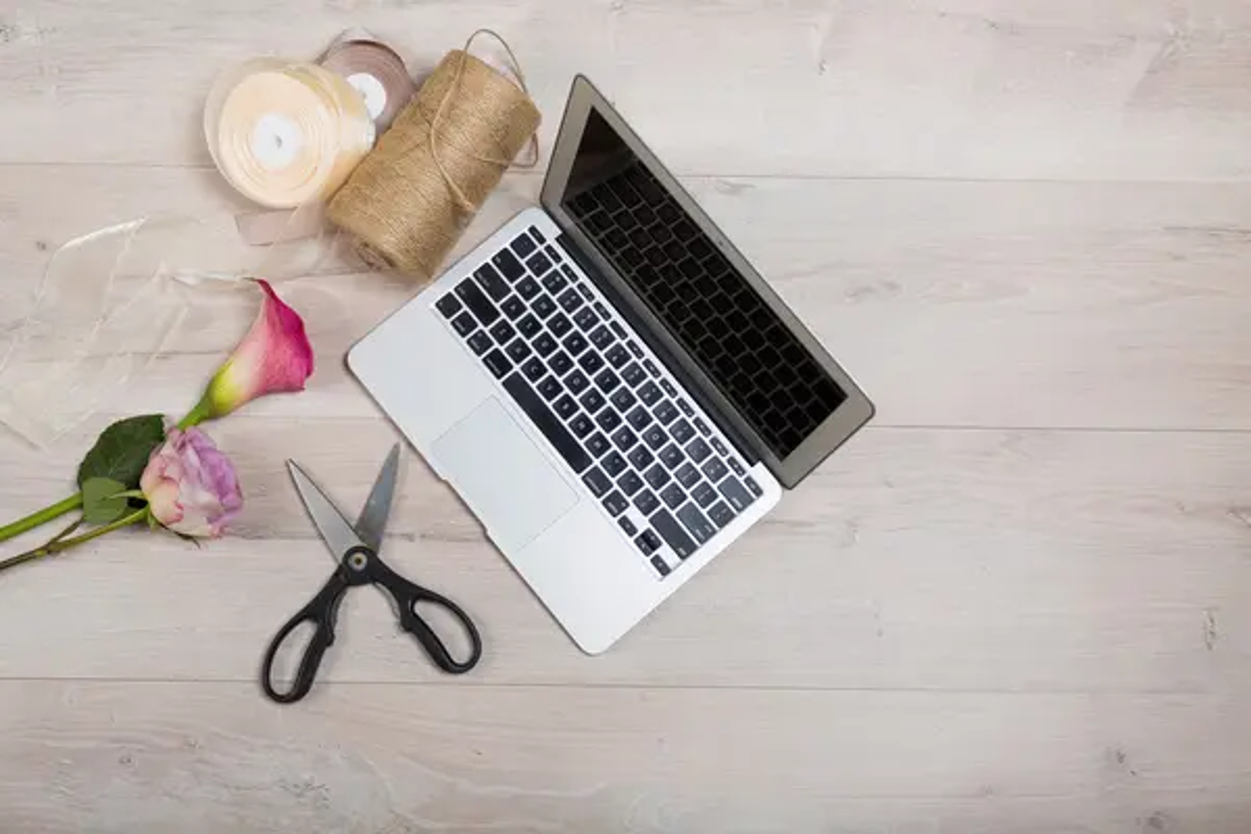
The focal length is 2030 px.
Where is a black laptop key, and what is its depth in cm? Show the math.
Pixel: (547, 424)
Edge pixels: (509, 376), (584, 468)
Apparent span = sqrt((584 - 509)^2 + (468 - 376)^2) = 119 px
Actual span ≈ 9.2 cm
Distance = focal length * actual span / apparent span = 2030 * 9.2 / 119 = 156.9 cm
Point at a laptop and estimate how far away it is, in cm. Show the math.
Pixel: (607, 382)
Edge pixels: (574, 82), (674, 591)
Apparent span = sqrt((674 - 574)^2 + (591 - 82)^2) = 519 px
Actual span ≈ 39.9 cm
Distance = focal length * actual span / apparent span = 2030 * 39.9 / 519 = 156.1 cm
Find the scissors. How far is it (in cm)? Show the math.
Pixel: (361, 574)
Edge pixels: (307, 693), (390, 451)
Apparent span = sqrt((390 - 307)^2 + (693 - 451)^2) = 256 px
Actual span ≈ 19.4 cm
Distance = focal length * actual span / apparent span = 2030 * 19.4 / 256 = 153.8 cm
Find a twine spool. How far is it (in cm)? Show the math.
Pixel: (436, 165)
Edge pixels: (365, 259), (513, 59)
Apparent span = sqrt((513 - 365)^2 + (259 - 59)^2) = 249 px
Actual span ≈ 19.1 cm
Distance = focal length * actual span / apparent span = 2030 * 19.1 / 249 = 155.7 cm
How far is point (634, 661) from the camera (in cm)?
156.0
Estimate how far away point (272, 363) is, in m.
1.53
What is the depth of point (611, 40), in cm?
165.7
